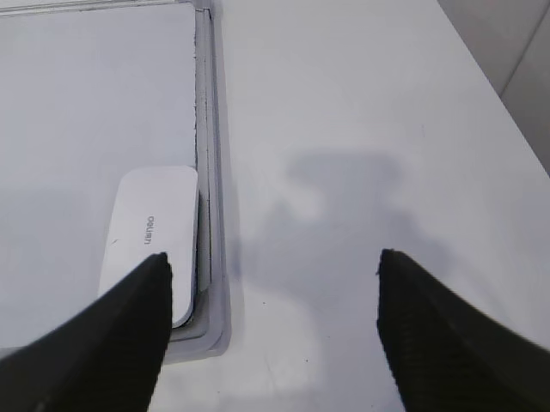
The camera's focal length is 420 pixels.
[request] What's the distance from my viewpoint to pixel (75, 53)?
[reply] Around 48.3 centimetres
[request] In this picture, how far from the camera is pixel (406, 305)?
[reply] Around 9.9 centimetres
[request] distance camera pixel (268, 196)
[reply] Around 37.1 centimetres
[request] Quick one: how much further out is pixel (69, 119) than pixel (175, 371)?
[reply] Around 13.4 centimetres
